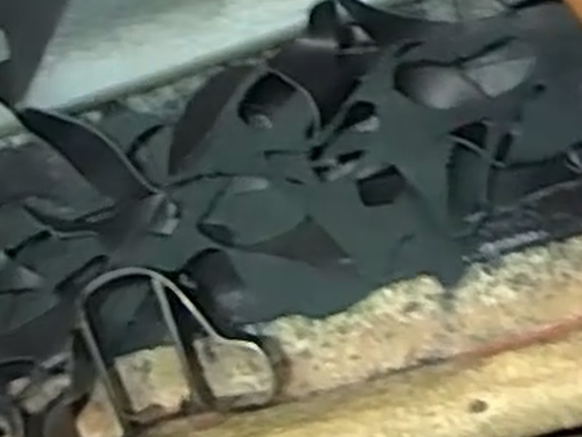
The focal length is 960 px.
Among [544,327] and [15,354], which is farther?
[15,354]

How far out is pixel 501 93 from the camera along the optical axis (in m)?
0.507

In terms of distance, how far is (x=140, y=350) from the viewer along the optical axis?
0.547 meters

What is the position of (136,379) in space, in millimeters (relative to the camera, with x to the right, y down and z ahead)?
(-84, 88, 537)

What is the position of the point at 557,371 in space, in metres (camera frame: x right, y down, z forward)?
(0.125, 0.072, 0.450)

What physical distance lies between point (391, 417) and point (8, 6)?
31.1 centimetres

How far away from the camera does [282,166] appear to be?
1.742 feet

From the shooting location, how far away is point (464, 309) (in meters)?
0.496

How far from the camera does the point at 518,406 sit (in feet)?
1.483

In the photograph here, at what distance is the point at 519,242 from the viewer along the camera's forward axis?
0.485m

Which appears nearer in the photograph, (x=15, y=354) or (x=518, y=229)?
(x=518, y=229)

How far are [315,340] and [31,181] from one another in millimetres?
196

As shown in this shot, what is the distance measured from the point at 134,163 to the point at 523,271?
0.224 m

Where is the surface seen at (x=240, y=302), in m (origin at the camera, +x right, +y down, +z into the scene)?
(-0.027, 0.046, 0.530)

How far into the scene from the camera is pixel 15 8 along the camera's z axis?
54.9cm

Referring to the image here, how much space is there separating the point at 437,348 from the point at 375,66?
5.88 inches

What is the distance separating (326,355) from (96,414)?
142mm

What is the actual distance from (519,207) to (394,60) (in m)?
0.099

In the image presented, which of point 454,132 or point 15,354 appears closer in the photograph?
point 454,132

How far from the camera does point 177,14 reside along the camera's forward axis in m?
0.522

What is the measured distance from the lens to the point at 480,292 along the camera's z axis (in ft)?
1.622
